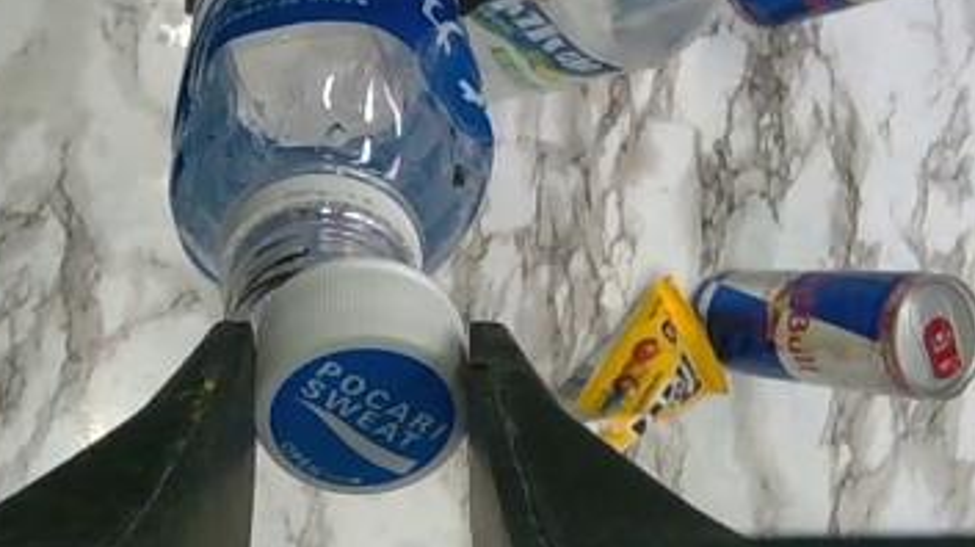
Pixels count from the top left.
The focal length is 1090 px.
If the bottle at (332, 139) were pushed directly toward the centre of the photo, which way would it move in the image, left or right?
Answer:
right
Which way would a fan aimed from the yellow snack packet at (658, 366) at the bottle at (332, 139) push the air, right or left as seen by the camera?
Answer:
left
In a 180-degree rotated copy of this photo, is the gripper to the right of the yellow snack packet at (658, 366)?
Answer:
yes
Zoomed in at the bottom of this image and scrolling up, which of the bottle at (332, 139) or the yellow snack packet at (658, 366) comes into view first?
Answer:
the yellow snack packet
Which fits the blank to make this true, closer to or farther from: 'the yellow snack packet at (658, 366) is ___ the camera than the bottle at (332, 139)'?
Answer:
farther from
